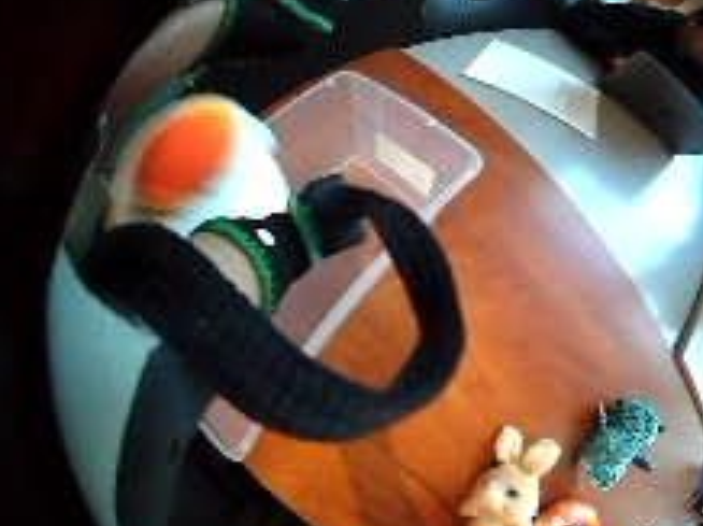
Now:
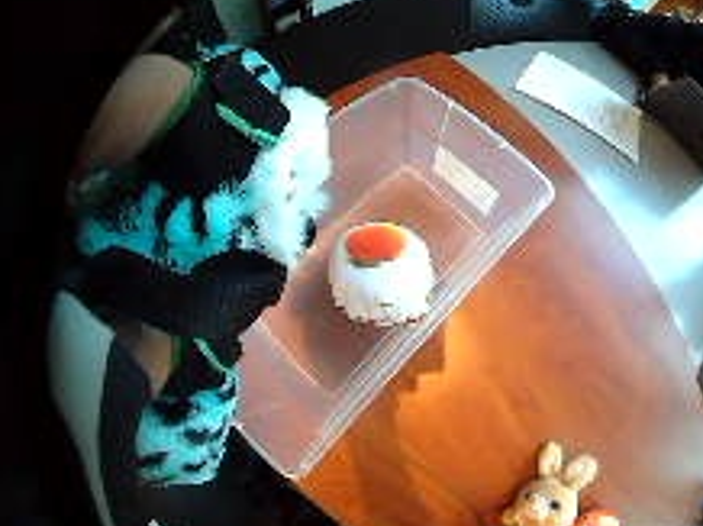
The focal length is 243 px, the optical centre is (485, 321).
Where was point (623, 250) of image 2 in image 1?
[580, 225]
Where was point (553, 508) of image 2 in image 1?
[509, 496]
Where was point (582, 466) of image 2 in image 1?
[543, 451]
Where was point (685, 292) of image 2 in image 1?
[653, 267]
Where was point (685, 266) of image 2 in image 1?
[651, 241]
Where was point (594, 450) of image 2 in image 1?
[560, 434]
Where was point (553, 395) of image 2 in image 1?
[508, 376]
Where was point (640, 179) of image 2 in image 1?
[599, 157]
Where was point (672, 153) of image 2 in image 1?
[634, 131]
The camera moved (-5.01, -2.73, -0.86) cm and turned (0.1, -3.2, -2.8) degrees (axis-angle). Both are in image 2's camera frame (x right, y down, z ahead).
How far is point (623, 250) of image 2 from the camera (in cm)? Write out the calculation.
Match in image 1: (580, 225)
Lens distortion: too large to triangulate
Estimated depth ≈ 36.3 cm
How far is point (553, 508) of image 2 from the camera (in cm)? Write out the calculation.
Match in image 1: (509, 496)
Lens distortion: too large to triangulate
Estimated depth ≈ 25.7 cm
